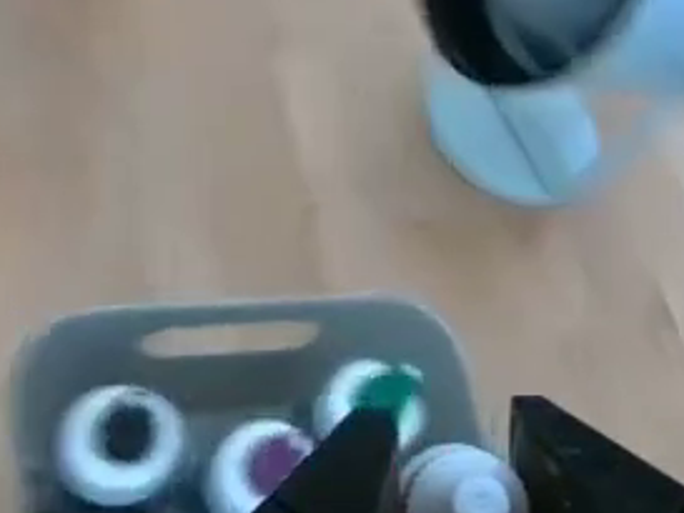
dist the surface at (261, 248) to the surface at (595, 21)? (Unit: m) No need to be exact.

0.17 m

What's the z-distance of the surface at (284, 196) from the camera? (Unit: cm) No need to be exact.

38 cm

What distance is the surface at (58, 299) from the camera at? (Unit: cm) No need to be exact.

32 cm

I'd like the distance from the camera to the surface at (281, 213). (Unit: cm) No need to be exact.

37 cm

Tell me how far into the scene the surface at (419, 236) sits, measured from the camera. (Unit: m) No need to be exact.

0.39 m

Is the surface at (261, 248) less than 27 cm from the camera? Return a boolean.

false

